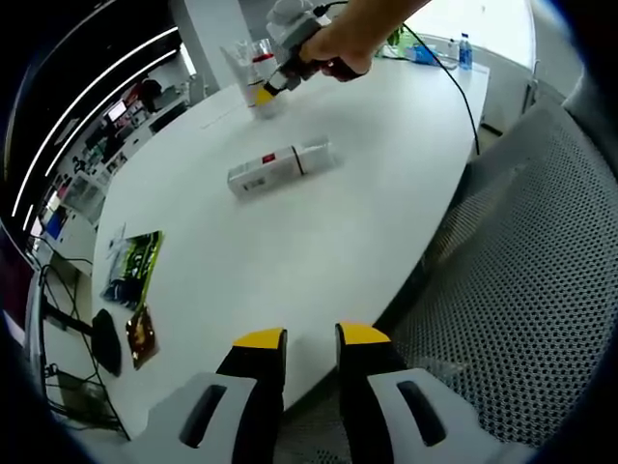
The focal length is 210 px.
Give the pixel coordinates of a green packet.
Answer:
(133, 266)

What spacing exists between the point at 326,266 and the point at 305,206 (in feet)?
0.22

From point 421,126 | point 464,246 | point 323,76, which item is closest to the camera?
point 464,246

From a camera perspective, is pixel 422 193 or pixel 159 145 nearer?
pixel 422 193

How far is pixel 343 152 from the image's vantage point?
0.767 ft

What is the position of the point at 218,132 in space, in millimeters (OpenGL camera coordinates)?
(-206, 219, -380)

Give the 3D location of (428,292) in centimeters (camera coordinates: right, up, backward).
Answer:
(8.5, -4.4, -12.9)

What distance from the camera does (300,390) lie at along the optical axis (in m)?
0.11

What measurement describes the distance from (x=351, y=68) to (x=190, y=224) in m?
0.29

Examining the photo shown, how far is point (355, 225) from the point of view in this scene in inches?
6.72

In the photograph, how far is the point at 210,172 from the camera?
28.0 centimetres

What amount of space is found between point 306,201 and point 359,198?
5.1cm

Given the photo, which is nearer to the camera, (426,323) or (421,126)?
(426,323)

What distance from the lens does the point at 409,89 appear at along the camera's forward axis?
1.133ft

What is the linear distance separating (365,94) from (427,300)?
402 millimetres

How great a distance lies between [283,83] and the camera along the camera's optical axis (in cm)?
23.9

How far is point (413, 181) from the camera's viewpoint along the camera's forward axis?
186 millimetres

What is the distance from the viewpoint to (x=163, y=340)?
14.0 centimetres
